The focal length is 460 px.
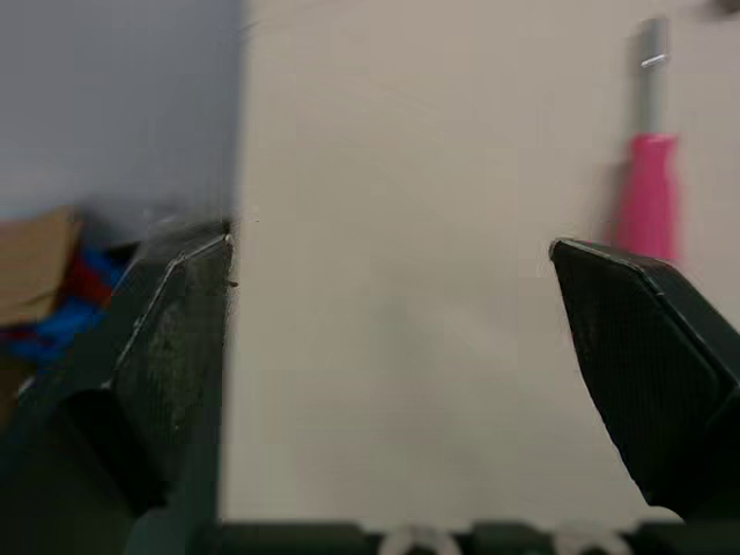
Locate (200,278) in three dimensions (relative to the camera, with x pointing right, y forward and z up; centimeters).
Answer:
(-3.0, 8.0, 0.0)

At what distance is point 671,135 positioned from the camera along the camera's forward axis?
0.207 metres

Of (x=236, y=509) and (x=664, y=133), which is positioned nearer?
(x=236, y=509)

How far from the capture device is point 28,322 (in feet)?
2.696

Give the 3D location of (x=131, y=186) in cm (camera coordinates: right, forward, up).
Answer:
(-46.6, 87.3, 17.8)

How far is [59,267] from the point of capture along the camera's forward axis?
0.845 meters

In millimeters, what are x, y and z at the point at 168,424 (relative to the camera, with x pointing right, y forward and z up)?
(-29, 65, -21)

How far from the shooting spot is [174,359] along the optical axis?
0.067m

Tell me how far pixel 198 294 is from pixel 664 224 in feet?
0.571

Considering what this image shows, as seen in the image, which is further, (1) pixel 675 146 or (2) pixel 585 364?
(1) pixel 675 146

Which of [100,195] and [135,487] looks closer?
[135,487]

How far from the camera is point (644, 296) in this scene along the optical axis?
68 mm

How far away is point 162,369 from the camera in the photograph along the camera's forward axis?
0.210ft

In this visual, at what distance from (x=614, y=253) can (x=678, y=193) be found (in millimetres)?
148

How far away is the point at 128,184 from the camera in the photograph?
2.850 ft

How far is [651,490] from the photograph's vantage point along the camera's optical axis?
67mm

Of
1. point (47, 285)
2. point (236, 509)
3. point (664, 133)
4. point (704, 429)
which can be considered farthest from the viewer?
point (47, 285)

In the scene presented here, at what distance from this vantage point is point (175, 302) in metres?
0.069

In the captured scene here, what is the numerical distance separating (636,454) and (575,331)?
0.026m

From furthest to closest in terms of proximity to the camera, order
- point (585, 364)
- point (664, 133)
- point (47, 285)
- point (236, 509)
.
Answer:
point (47, 285) > point (664, 133) > point (236, 509) > point (585, 364)

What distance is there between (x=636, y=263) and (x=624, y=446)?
0.099 feet
